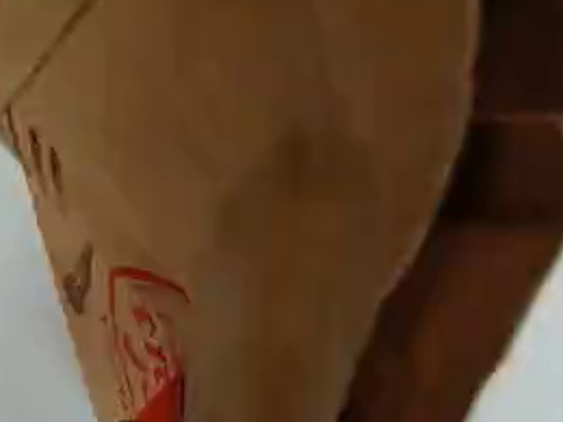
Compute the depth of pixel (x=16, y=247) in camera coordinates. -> Roughly 15.3in
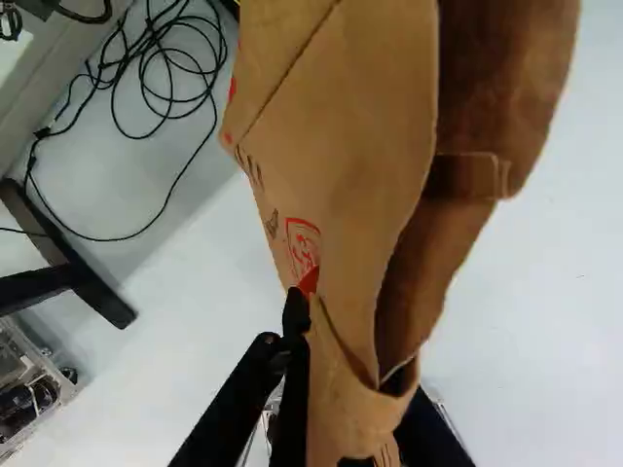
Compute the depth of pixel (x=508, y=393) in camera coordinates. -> Roughly 29.7in
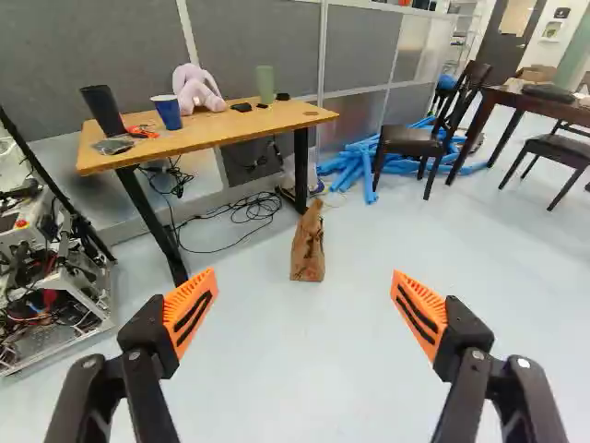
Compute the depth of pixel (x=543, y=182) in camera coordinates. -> Roughly 80.6in
